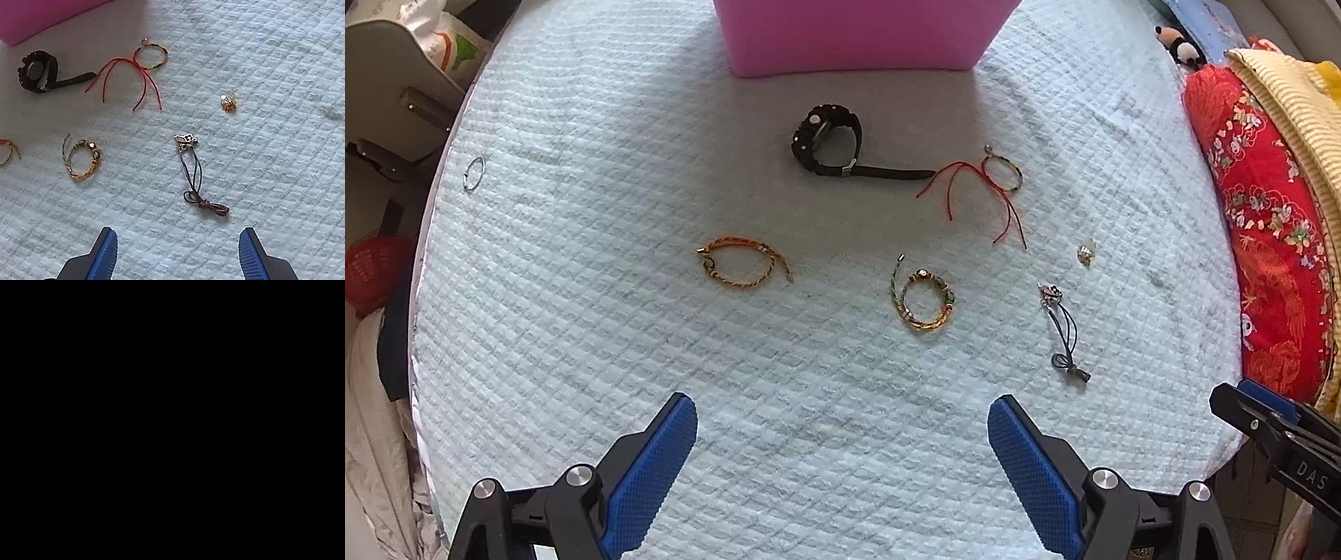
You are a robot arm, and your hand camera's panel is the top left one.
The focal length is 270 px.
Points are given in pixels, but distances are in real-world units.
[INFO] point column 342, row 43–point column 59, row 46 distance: 18.0 inches
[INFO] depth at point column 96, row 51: 15.8 inches
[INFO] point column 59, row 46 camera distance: 16.7 inches
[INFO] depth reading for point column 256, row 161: 12.3 inches
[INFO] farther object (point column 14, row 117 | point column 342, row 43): point column 14, row 117
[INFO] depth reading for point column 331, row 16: 14.2 inches
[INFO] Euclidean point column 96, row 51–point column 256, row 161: 11.3 inches
